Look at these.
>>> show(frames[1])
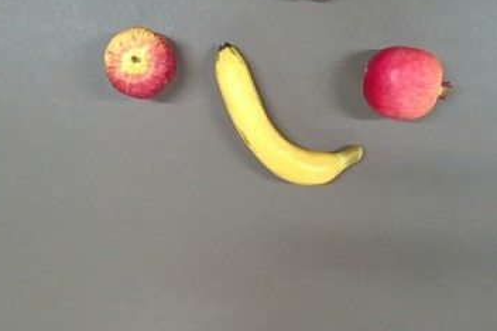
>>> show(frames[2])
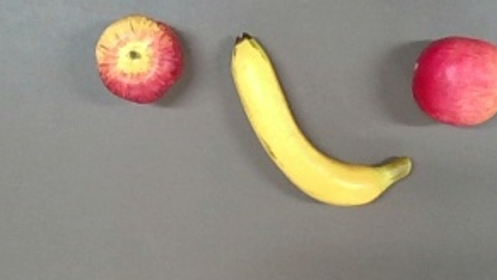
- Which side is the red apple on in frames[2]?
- Left
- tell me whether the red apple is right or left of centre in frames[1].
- Left
